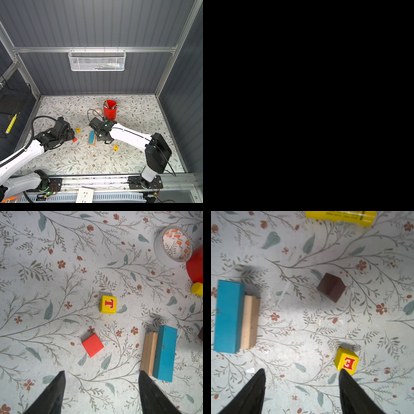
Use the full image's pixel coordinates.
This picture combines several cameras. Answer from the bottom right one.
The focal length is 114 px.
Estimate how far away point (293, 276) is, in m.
0.187
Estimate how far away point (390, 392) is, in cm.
20.6
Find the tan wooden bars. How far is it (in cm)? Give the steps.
Pixel: (249, 323)
Opposite edges: (247, 349), (252, 296)
Size in pixels = √((252 - 247)² + (349 - 296)²) = 53 px
Physical size ≈ 7.5 cm
Distance from the camera = focal length · physical size / size in pixels = 114 · 7.5 / 53 = 16.1 cm
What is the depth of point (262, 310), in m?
0.192
